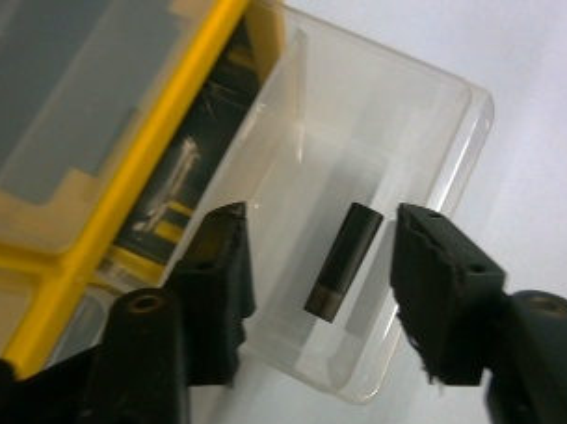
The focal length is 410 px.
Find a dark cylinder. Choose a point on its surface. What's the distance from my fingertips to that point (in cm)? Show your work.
Where the fingertips would meet: at (319, 250), depth ≈ 11.4 cm
Dark cylinder: at (346, 261), depth ≈ 19.8 cm
Ahead = object depth − fingertip depth = 19.8 − 11.4 = 8.4 cm
Right of the fingertips ≈ 2.1 cm
Down from the fingertips ≈ 1.1 cm
Total distance = √(ahead² + right² + down²) = √(8.4² + 2.1² + 1.1²) = 8.7 cm
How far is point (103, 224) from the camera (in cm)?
12.3
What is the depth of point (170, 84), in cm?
13.0
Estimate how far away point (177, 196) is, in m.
0.231
